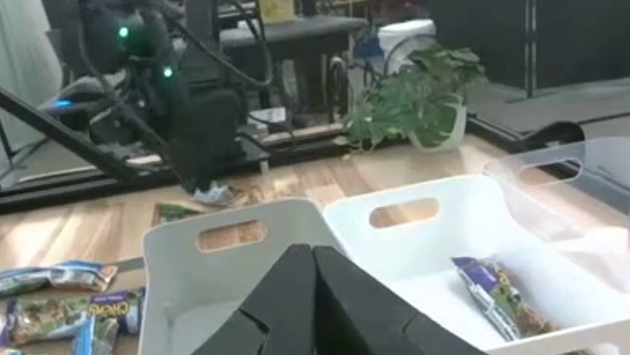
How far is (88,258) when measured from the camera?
55.5 centimetres

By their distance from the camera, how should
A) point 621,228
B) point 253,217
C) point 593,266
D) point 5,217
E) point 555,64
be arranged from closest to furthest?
1. point 593,266
2. point 253,217
3. point 621,228
4. point 5,217
5. point 555,64

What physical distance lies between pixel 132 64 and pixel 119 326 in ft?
0.786

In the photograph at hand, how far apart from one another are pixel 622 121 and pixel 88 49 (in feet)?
10.532

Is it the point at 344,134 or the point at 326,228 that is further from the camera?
the point at 344,134

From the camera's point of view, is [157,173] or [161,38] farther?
[157,173]

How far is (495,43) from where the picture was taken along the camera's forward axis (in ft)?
11.743

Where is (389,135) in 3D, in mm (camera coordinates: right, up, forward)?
(96, 55, 711)

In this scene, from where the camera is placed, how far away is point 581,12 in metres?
3.435

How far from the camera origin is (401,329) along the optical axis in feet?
0.232

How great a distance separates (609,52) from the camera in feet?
11.470

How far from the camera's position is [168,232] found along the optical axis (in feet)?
1.365

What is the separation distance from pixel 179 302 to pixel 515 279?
259mm

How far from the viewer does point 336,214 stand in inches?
16.47

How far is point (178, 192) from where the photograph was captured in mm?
717

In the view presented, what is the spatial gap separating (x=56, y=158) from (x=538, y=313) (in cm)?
73.9

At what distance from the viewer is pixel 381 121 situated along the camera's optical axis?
691 millimetres

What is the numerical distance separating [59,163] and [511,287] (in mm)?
716

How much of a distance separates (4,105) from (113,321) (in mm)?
458

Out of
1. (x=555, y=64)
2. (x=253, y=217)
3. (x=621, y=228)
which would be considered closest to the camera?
(x=253, y=217)

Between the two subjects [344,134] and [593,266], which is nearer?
[593,266]

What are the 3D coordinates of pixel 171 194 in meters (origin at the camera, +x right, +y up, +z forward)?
(-0.198, -0.024, 0.715)

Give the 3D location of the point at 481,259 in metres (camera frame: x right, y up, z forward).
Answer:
(0.127, -0.064, 0.426)
